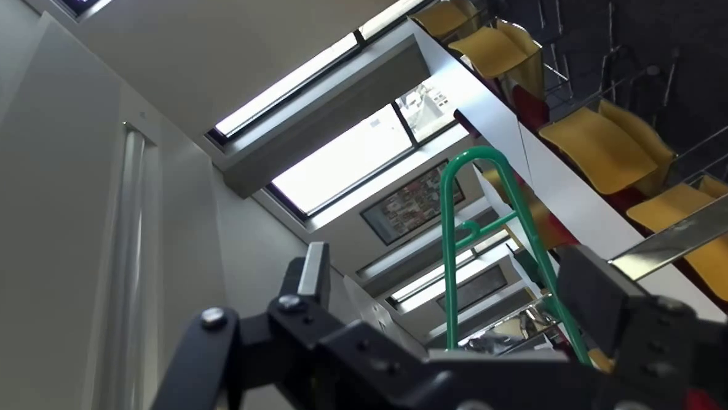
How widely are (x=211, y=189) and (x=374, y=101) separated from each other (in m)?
1.992

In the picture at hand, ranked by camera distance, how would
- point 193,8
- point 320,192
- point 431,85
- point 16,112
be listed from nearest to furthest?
point 16,112 < point 193,8 < point 431,85 < point 320,192

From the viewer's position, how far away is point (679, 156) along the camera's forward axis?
2.226 m

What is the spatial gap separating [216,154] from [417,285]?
3.515 meters

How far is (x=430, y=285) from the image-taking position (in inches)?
242.61

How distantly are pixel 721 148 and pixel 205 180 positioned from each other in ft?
8.922

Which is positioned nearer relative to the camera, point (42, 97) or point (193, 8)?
point (42, 97)

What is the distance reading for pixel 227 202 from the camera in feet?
12.070

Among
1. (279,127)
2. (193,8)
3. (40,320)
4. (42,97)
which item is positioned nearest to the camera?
(40,320)

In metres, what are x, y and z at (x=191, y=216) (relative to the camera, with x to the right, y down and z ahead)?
(-0.843, 0.056, 2.046)

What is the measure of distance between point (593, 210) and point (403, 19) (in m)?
2.589

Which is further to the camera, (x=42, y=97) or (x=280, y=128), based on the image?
(x=280, y=128)

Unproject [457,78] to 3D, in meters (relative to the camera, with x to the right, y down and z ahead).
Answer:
(0.660, -0.890, 2.973)

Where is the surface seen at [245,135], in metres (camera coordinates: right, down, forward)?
(-1.125, -0.660, 3.965)

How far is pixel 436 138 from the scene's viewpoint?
15.885 ft

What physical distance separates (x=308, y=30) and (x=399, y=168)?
1.979 metres

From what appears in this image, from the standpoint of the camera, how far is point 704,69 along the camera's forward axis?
196.6 centimetres

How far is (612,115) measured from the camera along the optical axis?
1976 mm

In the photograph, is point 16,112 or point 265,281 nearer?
point 16,112

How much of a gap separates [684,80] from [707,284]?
1.208 metres

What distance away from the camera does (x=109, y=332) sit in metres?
1.259

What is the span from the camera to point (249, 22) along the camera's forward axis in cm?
316.1

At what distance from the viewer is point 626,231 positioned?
6.030ft
